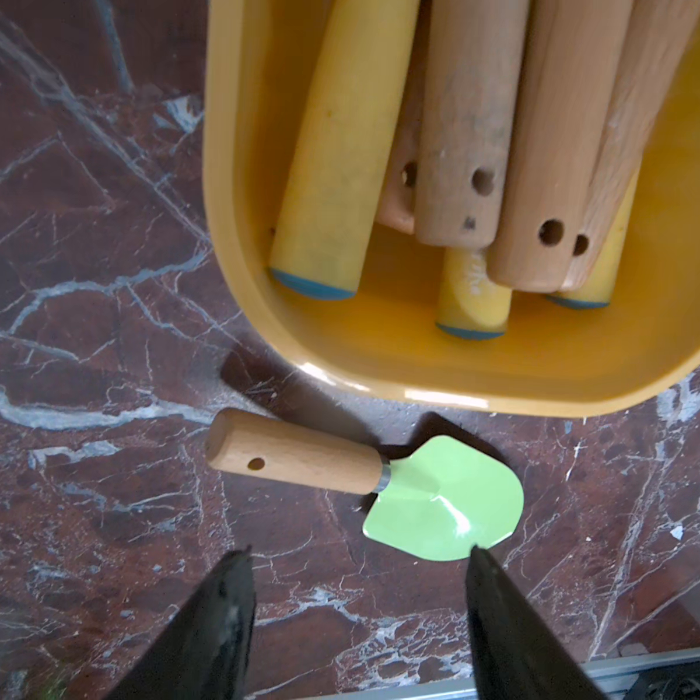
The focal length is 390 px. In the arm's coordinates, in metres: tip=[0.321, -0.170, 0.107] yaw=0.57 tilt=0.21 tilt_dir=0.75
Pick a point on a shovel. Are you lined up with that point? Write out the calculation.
Shovel: pixel (447, 506)
Spot straight below the gripper: (314, 374)
Offset right in the image ≈ 0.069 m
Offset up in the image ≈ -0.083 m
Image right, in the arm's axes = (cos(yaw), sin(yaw)) = (cos(0.57), sin(0.57)) = (0.842, 0.540)
Image up, in the arm's axes = (-sin(yaw), cos(yaw)) = (-0.540, 0.842)
Move = offset right × image right + offset up × image up = 0.069 × (0.842, 0.540) + (-0.083) × (-0.540, 0.842) = (0.103, -0.033) m
New position = tip + move = (0.321, -0.170) + (0.103, -0.033) = (0.424, -0.203) m
Distance to move = √(0.103² + (-0.033)²) = 0.108 m
Lined up (within 0.02 m)? 0.108 ≥ 0.02, so no
